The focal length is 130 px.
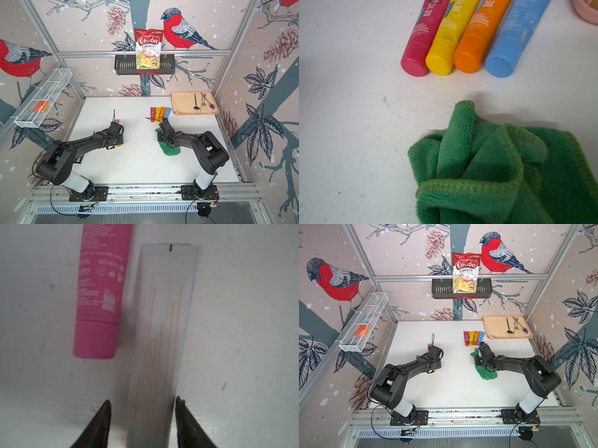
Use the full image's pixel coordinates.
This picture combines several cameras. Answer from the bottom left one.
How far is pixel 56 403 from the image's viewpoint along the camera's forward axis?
0.101 meters

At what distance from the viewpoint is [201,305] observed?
11.5cm

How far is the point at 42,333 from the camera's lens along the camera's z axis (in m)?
0.100

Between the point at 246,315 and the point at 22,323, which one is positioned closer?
the point at 22,323

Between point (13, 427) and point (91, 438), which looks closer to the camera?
point (91, 438)

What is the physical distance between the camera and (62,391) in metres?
0.101

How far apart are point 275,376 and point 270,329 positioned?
0.131 ft

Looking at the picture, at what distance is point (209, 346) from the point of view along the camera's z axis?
0.115m

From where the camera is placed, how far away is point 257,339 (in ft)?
0.394

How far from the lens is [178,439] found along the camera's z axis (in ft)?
0.308

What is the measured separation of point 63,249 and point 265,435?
0.235 metres

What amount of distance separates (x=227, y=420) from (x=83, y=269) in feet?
0.540

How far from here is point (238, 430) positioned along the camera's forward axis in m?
0.118

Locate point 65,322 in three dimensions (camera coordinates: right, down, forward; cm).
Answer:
(-7.1, -1.1, 10.2)

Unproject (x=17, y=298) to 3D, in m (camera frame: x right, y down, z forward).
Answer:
(-0.111, -0.030, 0.098)

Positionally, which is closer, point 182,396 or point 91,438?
point 91,438

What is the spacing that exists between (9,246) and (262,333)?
0.760ft
